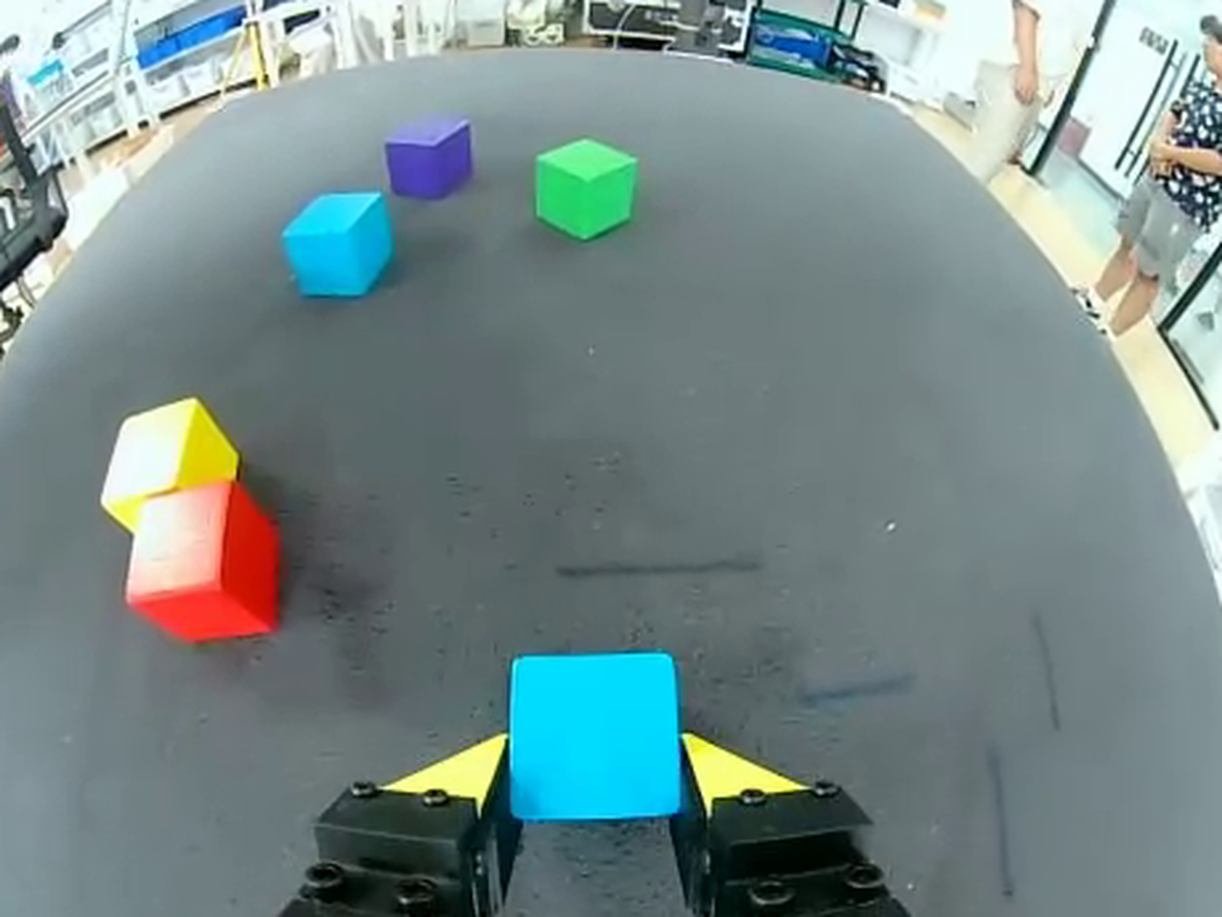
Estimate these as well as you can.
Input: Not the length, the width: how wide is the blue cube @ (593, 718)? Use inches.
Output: 1.2 in
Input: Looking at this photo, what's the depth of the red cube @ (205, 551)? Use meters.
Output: 0.102 m
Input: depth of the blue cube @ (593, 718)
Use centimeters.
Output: 9.6 cm
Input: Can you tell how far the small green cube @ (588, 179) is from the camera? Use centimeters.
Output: 18.1 cm
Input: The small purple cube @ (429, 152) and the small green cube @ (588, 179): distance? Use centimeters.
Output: 8.1 cm
